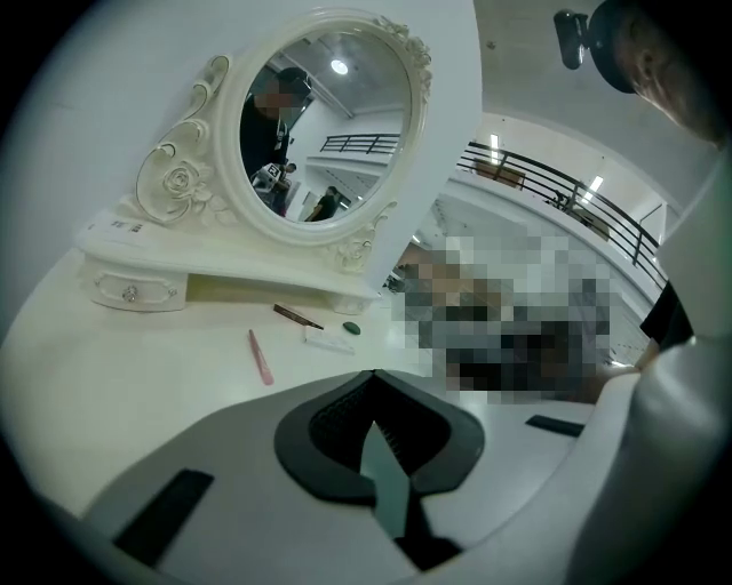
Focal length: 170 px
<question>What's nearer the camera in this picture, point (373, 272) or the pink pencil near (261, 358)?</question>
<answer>the pink pencil near (261, 358)</answer>
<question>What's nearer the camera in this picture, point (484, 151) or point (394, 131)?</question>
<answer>point (484, 151)</answer>
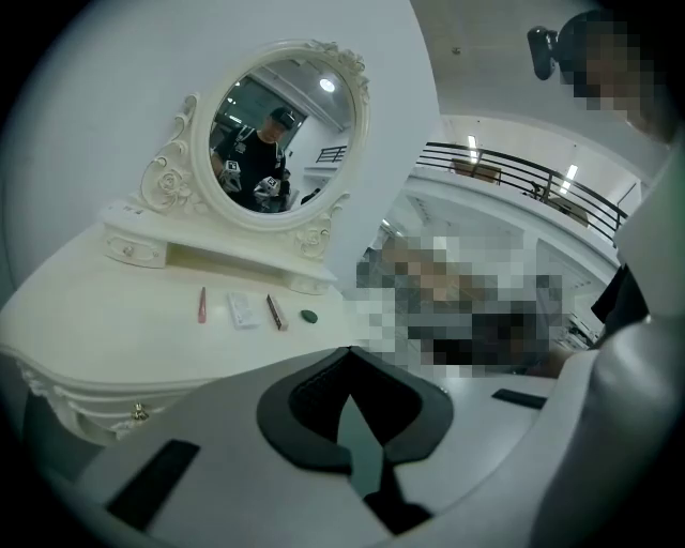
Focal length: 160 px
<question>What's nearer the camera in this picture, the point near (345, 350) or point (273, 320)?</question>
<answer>the point near (345, 350)</answer>
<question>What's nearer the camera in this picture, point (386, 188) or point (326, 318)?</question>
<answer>point (326, 318)</answer>
